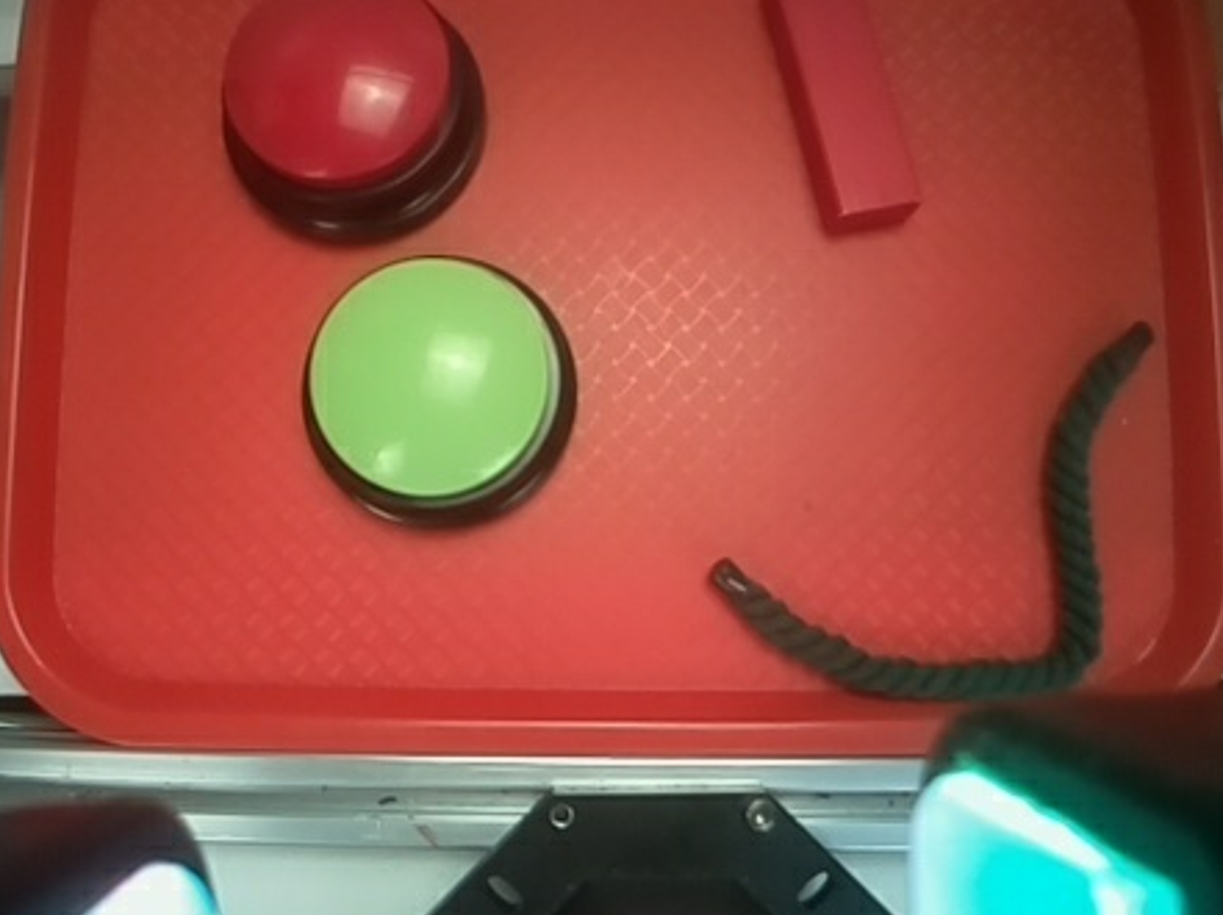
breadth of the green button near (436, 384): 74 millimetres
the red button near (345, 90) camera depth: 277 millimetres
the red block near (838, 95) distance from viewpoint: 297 millimetres
